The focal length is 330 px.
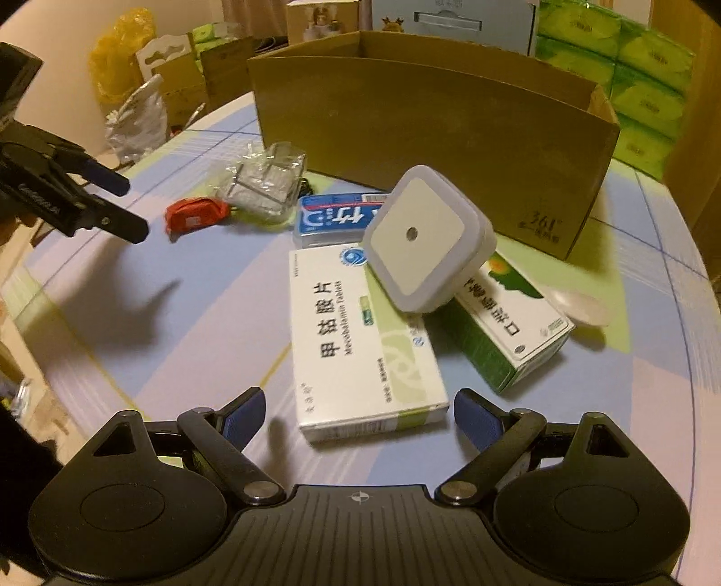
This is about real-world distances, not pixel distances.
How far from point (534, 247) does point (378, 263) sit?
16.1 cm

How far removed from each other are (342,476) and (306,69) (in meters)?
0.324

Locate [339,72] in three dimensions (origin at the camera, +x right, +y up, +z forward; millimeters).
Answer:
(-15, 205, 239)

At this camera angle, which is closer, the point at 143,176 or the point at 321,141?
the point at 321,141

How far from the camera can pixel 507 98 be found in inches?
7.33

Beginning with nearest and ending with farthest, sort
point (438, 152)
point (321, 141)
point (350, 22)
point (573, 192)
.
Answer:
point (573, 192) < point (438, 152) < point (321, 141) < point (350, 22)

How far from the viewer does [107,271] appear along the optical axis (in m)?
0.261

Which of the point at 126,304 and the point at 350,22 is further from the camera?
the point at 350,22

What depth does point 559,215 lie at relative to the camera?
230 millimetres

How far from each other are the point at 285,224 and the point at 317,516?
269 mm

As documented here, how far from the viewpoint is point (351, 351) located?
179 millimetres

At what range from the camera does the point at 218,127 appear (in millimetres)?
466

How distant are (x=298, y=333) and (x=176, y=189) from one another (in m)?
0.292

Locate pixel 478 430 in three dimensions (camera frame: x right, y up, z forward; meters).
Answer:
(0.043, -0.043, 0.108)

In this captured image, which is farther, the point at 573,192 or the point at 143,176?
the point at 143,176

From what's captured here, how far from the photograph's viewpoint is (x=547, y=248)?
0.258 meters

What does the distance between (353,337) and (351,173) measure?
205 mm

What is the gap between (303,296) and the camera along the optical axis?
0.202m

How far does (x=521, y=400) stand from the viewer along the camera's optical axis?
0.594 ft

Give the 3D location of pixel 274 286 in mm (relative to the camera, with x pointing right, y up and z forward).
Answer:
(-61, 17, 242)

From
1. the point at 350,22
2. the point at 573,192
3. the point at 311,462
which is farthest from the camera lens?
the point at 350,22

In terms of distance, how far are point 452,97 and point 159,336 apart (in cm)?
27.8

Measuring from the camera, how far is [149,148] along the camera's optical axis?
0.969 m
